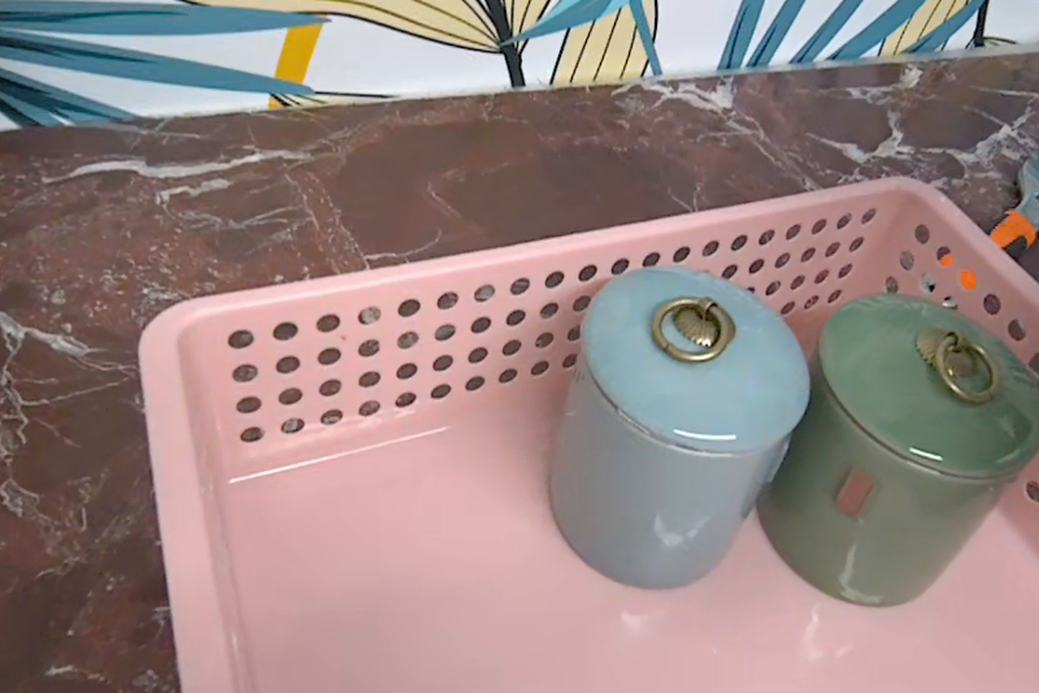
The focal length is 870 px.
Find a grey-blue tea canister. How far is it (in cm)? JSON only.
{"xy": [690, 382], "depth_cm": 27.9}
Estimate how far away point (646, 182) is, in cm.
52.1
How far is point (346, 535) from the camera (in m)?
0.325
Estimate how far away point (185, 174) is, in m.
0.460
